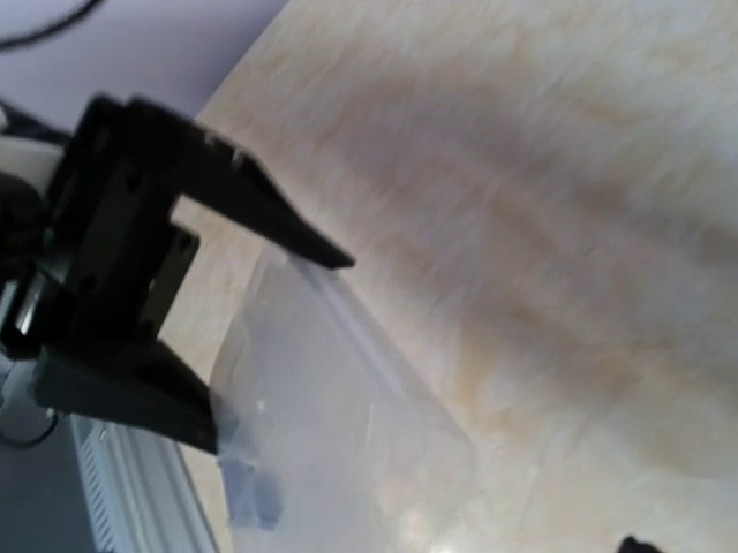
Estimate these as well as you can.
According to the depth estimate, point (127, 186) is 19 centimetres from the camera.
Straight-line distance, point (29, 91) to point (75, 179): 58 centimetres.
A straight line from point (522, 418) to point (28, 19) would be 68 centimetres long.
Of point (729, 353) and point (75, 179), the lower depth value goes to point (75, 179).
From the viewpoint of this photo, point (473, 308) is 33 centimetres away.
